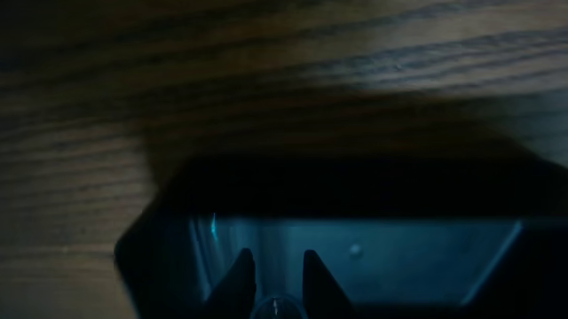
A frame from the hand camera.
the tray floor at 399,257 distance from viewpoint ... 14.9 cm
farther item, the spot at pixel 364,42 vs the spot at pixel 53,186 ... the spot at pixel 53,186
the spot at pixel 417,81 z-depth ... 10.3 cm
